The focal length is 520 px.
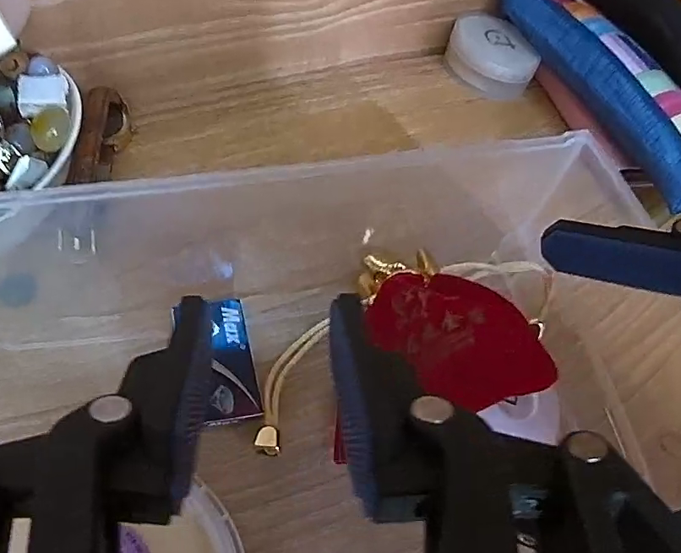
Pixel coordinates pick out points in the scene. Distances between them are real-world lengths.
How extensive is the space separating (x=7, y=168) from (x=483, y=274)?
204 mm

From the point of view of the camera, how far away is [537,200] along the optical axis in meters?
0.220

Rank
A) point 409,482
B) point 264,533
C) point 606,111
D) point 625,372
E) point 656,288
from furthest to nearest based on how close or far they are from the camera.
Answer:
point 606,111, point 625,372, point 264,533, point 656,288, point 409,482

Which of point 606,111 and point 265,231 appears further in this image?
point 606,111

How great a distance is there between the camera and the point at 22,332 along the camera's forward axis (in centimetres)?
17.9

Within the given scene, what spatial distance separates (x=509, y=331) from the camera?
15.8 centimetres

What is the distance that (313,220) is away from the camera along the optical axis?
0.589 ft

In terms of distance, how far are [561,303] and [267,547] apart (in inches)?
6.94

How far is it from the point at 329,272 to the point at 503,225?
83mm

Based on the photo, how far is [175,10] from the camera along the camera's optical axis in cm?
22.2

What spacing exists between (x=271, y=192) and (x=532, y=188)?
0.117m

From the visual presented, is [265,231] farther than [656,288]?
Yes

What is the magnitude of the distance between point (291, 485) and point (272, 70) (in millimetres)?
226

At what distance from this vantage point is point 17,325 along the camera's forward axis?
0.592 ft

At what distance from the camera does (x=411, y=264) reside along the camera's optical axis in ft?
0.751

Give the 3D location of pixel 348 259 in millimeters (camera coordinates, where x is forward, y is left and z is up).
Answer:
(210, -3, 7)

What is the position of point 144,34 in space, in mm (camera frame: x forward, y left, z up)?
(224, 97, 119)

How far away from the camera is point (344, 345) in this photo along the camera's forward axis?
0.104 metres

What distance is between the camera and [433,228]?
21.1 cm

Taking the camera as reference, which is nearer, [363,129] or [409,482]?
[409,482]

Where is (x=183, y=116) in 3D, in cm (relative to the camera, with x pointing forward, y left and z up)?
(26.2, 8.4, 8.5)

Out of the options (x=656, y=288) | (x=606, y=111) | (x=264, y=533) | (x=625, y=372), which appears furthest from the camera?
(x=606, y=111)

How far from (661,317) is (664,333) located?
0.034 feet
